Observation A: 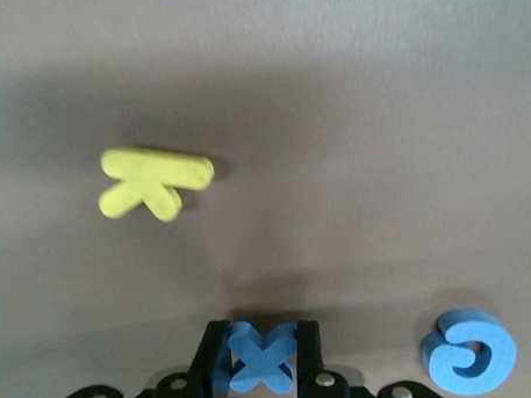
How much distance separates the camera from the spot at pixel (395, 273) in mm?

157 mm

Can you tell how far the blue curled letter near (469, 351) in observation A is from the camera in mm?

158 mm

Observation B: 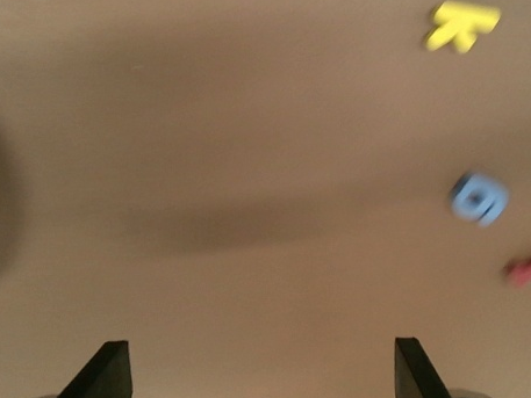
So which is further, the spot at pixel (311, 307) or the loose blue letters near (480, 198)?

The spot at pixel (311, 307)

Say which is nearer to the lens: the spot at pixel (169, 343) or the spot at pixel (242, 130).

The spot at pixel (242, 130)

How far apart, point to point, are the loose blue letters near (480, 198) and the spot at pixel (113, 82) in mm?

232 mm

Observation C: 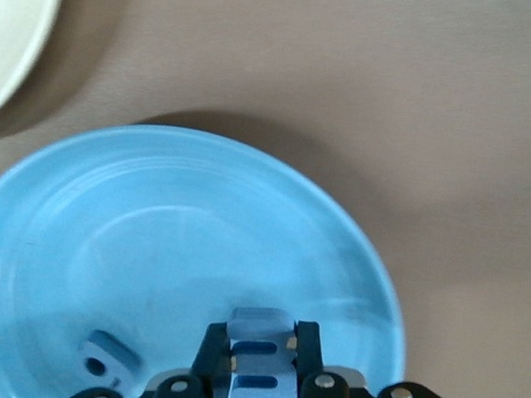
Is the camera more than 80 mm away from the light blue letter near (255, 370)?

Yes

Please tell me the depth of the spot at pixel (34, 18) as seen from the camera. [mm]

173 mm

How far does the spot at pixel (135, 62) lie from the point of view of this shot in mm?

191 mm

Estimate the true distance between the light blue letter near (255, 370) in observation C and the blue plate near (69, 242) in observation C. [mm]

113 mm

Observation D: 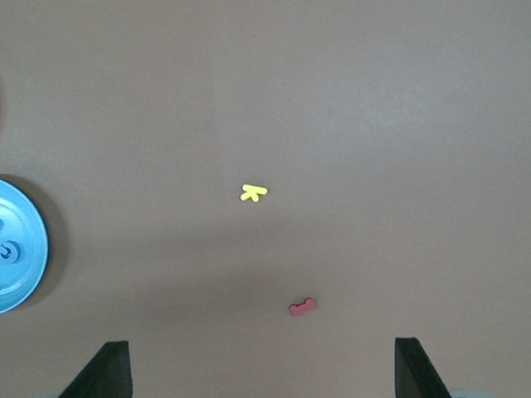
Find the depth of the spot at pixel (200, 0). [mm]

608 mm

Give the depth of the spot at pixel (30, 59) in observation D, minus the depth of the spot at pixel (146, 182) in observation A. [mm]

499 mm

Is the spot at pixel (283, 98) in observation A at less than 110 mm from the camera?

No

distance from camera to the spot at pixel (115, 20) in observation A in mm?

134 mm

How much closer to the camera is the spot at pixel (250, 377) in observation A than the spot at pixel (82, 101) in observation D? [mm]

476 mm

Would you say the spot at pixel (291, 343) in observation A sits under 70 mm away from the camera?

No

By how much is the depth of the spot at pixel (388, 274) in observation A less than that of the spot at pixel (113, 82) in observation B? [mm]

102 mm

